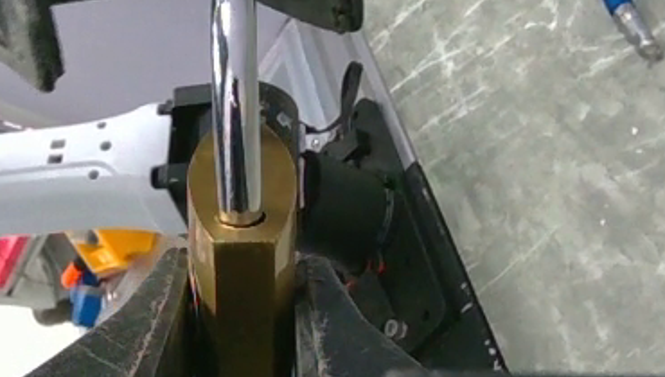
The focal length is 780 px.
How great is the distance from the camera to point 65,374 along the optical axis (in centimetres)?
8.2

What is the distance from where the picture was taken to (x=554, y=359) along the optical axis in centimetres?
36.7

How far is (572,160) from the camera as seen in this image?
1.295 ft

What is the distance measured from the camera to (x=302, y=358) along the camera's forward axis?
0.091m

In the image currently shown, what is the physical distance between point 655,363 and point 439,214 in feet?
0.553

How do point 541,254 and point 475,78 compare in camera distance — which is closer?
point 541,254

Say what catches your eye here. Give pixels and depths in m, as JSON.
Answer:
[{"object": "silver shackle", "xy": [234, 87], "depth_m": 0.104}]

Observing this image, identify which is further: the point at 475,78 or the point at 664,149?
the point at 475,78

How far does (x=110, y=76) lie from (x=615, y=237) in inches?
20.85

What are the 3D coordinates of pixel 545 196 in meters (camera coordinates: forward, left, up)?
(0.402, -0.107, -0.004)

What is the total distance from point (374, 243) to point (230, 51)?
0.383 m

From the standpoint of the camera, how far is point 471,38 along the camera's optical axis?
494 mm

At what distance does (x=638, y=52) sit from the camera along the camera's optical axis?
1.247 ft

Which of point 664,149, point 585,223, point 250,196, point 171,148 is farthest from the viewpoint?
point 171,148

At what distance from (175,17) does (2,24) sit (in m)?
0.586

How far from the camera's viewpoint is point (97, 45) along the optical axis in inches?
28.12

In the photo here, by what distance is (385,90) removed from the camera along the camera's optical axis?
56.0 centimetres

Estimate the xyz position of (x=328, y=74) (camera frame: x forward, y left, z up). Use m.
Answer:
(0.640, 0.005, 0.094)
